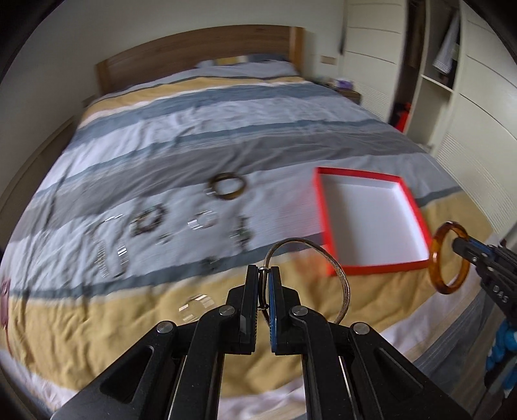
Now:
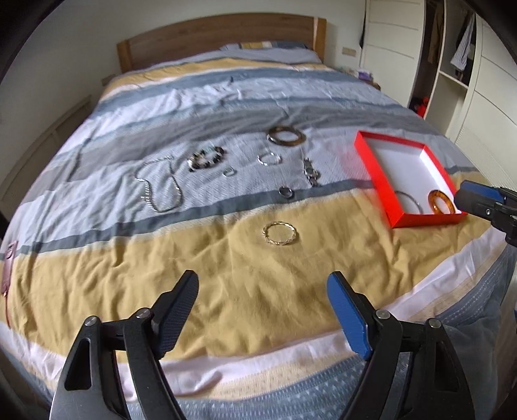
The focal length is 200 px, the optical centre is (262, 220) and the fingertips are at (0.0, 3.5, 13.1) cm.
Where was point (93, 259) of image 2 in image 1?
[68, 313]
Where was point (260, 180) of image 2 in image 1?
[189, 249]
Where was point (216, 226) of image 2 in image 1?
[149, 297]
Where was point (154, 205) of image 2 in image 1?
[106, 270]
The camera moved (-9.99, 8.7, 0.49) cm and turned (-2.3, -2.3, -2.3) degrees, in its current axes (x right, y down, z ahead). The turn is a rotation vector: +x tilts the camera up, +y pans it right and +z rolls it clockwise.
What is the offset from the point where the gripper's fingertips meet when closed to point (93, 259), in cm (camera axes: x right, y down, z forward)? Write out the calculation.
Match in image 1: (68, 313)
Lens distortion: too large to triangulate
Estimated depth ~ 20.7 cm
Right of the camera ~ -24.4 cm
Down from the camera ~ 5.6 cm
From the fingertips = (right, down, depth) - fingertips = (-24.4, 5.6, 20.7) - (0.0, 3.5, 13.1) = (-24.4, 2.1, 7.6) cm
Is that point where the fingertips would close? no
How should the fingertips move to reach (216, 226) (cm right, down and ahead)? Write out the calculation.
Match in image 1: (149, 297)
Lens distortion: too large to triangulate
Estimated depth ~ 24.4 cm
Right of the camera = (x - centre x) * depth / focal length = (216 - 262) * 24.4 / 200 = -5.6 cm
Down from the camera = (y - centre y) * depth / focal length = (226 - 220) * 24.4 / 200 = 0.7 cm
From the fingertips = (right, down, depth) - fingertips = (-5.6, 0.7, 24.4) - (0.0, 3.5, 13.1) = (-5.6, -2.8, 11.3) cm
Is that point where the fingertips would close? no
